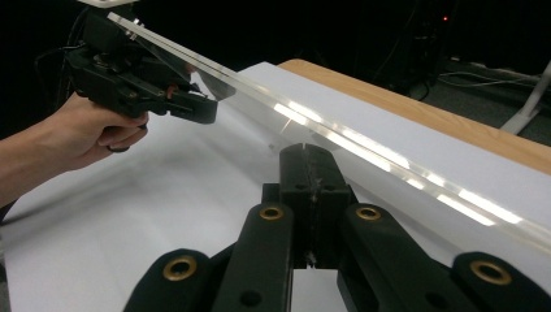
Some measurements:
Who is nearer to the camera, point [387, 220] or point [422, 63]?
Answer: Point [387, 220] is nearer.
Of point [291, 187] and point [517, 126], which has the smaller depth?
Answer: point [291, 187]
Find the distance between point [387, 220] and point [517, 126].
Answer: Roughly 170 centimetres.
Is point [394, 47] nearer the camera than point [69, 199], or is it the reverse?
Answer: Point [69, 199] sits closer.
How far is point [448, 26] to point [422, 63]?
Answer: Estimated: 21 centimetres.
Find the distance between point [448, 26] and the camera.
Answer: Approximately 147 centimetres.
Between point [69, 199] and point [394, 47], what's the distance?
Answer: Roughly 149 centimetres.
